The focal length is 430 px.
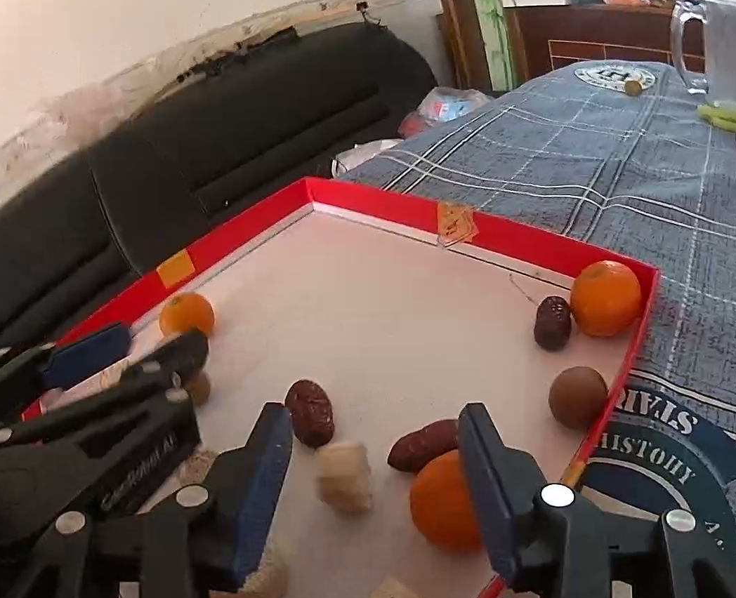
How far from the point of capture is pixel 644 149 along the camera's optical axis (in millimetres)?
311

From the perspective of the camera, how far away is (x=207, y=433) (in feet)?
0.600

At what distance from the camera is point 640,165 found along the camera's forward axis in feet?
0.964

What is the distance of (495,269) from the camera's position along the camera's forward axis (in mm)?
231

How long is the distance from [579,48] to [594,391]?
122.1cm

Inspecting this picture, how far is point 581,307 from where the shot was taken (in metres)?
0.172

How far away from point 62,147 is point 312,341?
1.001m

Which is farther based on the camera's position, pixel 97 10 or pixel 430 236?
pixel 97 10

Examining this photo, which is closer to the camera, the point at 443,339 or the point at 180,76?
the point at 443,339

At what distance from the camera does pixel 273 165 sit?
3.199 feet

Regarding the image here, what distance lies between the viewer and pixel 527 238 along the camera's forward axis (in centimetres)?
20.8

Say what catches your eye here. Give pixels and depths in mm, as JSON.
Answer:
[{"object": "pale chunk", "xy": [345, 476], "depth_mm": 133}]

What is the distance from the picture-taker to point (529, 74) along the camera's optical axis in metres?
1.177

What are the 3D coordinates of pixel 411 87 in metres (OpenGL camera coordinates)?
(0.129, 0.633, -1.180)

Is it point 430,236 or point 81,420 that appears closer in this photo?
point 81,420

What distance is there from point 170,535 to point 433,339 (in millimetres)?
158

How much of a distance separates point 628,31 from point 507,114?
0.802 metres

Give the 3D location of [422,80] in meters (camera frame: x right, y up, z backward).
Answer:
(0.165, 0.672, -1.202)
